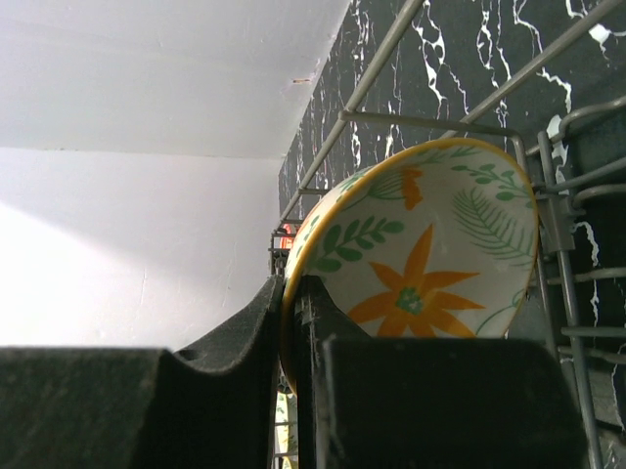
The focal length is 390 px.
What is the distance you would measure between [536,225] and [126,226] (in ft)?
3.01

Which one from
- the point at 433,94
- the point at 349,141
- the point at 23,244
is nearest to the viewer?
the point at 433,94

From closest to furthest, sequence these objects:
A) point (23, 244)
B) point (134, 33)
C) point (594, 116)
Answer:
point (594, 116) → point (134, 33) → point (23, 244)

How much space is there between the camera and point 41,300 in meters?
0.85

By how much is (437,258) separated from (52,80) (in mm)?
735

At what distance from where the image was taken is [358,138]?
418 mm

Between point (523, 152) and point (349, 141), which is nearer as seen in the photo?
point (523, 152)

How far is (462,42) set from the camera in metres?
0.24

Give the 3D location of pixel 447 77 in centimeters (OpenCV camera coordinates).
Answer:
(8.8, -10.5, 25.1)

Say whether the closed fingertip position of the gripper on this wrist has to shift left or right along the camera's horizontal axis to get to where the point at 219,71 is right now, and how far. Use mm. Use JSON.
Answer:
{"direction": "left", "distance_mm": 143}

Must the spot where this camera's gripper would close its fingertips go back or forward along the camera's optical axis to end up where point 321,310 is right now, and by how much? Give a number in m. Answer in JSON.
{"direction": "back", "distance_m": 0.047}

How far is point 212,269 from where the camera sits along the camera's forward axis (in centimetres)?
94.1

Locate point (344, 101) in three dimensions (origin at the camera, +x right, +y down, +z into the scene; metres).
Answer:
(0.038, -0.166, 0.466)

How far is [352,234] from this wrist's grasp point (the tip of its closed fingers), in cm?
3.9

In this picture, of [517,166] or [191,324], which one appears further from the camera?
[191,324]

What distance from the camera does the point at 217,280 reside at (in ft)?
3.09

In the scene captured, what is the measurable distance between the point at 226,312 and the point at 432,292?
0.81 metres

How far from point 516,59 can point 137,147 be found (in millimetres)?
889

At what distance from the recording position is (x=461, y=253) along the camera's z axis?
0.599 feet

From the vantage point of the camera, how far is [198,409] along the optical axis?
4.8 centimetres

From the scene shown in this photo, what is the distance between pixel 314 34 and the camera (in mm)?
520

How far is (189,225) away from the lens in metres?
0.94

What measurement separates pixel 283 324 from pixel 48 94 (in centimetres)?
78.6

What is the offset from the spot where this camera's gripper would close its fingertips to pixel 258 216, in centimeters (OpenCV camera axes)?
(-13.1, -7.2, 83.0)

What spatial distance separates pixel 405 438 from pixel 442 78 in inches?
10.66

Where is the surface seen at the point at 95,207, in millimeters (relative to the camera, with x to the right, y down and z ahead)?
(-512, -72, 896)

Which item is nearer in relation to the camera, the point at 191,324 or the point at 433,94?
the point at 433,94
